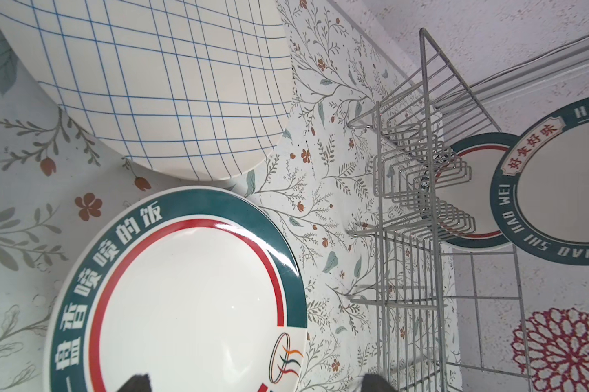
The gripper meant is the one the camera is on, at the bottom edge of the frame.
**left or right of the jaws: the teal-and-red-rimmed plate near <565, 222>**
right

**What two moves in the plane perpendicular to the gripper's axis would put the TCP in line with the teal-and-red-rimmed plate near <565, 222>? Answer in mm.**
370 right / 50 down

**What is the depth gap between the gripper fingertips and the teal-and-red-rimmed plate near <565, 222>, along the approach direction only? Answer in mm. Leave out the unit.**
237

